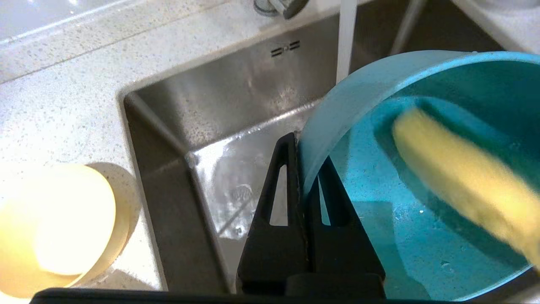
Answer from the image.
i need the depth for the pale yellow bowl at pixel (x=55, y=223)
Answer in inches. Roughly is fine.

12 inches

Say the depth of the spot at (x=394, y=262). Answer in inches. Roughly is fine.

7 inches

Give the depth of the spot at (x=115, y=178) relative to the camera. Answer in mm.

318 millimeters

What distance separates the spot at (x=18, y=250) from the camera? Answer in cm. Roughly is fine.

27 centimeters

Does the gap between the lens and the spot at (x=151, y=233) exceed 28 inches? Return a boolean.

false

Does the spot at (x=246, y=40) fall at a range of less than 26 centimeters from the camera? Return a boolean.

false

